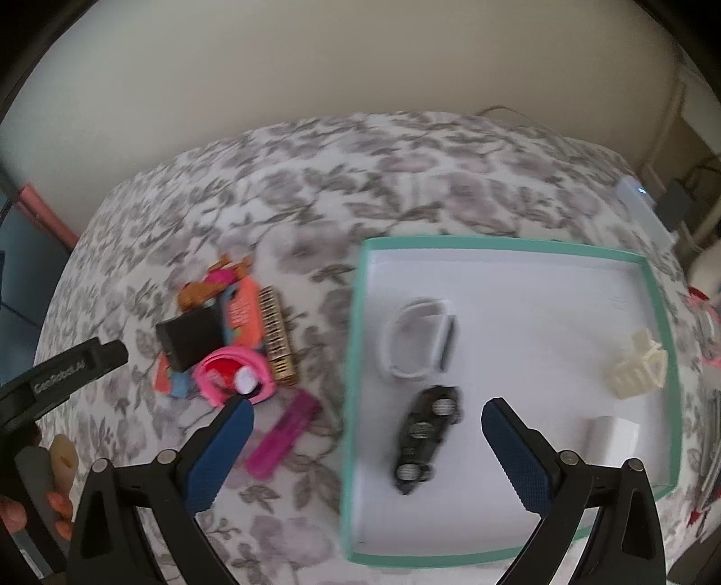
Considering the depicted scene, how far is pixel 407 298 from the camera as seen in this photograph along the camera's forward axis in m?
0.22

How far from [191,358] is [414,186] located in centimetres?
27.1

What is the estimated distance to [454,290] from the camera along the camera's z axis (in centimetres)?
21.7

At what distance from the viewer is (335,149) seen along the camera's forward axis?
1.054 feet

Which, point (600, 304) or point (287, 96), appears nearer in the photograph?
point (600, 304)

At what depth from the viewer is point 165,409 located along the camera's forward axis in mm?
213

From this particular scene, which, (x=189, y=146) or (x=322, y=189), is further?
(x=189, y=146)

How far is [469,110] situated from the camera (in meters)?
0.35

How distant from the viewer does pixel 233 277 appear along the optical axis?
0.24m

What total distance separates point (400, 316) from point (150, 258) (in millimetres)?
339

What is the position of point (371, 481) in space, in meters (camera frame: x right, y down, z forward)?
(0.005, 0.115, 0.170)

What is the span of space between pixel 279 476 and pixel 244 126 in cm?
58.3

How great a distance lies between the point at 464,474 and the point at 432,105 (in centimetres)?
50.4

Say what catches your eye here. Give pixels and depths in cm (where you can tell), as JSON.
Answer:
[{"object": "black box", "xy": [192, 338], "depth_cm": 19.5}, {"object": "pink ring", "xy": [225, 374]}, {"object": "floral bed", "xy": [316, 189], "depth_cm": 29.2}, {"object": "teal tray", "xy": [354, 360], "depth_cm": 18.1}]

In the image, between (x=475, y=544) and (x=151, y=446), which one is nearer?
(x=475, y=544)

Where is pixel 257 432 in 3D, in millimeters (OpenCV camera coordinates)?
(-86, 92, 196)

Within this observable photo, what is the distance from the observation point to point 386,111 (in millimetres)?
379

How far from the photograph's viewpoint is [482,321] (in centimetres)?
20.3
